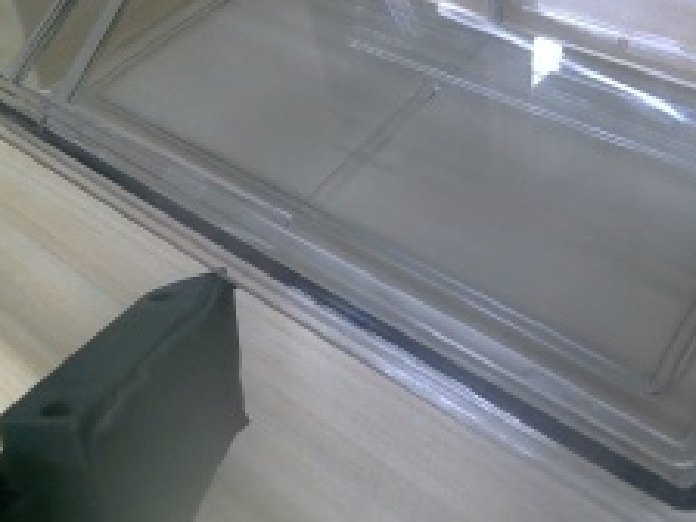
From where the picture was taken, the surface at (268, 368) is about 18.7 cm away.
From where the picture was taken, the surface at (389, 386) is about 17.6 cm away.
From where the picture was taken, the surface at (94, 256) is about 22.7 cm away.
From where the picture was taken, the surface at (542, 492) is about 15.0 cm away.
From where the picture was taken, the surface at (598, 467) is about 7.7 cm away.
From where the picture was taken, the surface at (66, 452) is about 6.8 cm away.
